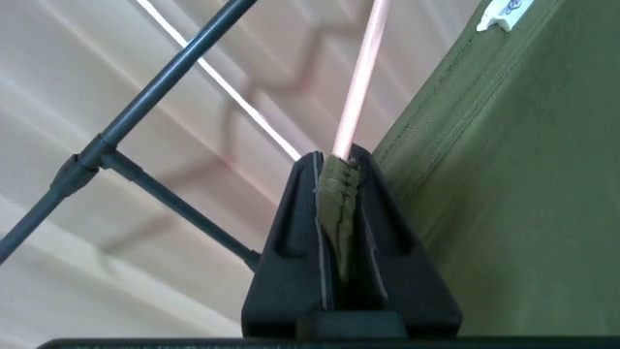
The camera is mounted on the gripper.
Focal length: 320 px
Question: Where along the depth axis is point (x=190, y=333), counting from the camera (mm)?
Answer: roughly 809 mm

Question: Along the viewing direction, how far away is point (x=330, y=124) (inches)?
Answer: roughly 26.8 in

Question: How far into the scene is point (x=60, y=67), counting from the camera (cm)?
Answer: roughly 49.7 cm

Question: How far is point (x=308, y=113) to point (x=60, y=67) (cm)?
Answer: roughly 43.0 cm

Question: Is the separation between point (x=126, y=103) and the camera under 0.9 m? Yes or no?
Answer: yes

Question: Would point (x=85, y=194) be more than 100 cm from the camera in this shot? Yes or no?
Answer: no

